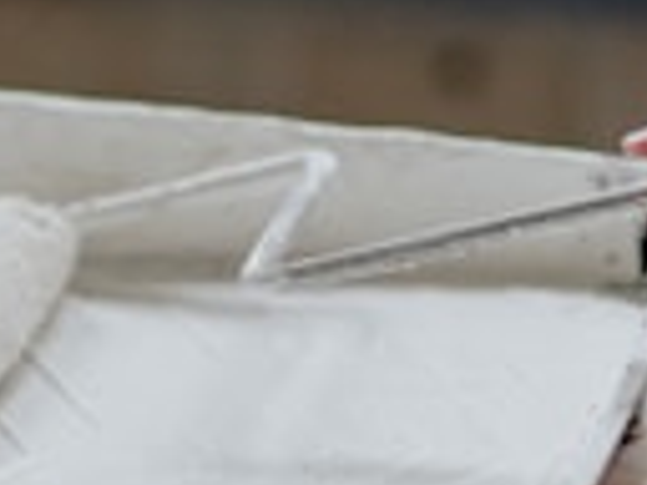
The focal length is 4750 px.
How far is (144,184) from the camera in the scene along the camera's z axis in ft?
4.76

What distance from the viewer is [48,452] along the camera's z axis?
4.33ft

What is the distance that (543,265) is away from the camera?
4.65 ft

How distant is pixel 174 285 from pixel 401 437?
0.15 meters

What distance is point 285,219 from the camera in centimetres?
141

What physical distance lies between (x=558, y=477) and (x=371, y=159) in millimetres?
179

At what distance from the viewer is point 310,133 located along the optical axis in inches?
56.8

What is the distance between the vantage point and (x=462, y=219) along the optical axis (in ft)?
4.69

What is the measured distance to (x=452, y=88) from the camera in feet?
6.36

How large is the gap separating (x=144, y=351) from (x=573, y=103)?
0.56 m

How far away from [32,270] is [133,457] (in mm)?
85

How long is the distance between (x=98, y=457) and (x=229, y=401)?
0.17ft

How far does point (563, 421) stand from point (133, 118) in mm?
194

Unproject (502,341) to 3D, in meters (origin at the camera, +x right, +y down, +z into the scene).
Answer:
(0.05, 0.03, 1.38)

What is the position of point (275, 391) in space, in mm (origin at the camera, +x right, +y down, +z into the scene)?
(-14, 43, 1356)

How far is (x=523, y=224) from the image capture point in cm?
136

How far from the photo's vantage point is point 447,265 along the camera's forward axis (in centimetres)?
143

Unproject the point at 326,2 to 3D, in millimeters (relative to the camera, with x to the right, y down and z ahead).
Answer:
(1, -96, 1907)
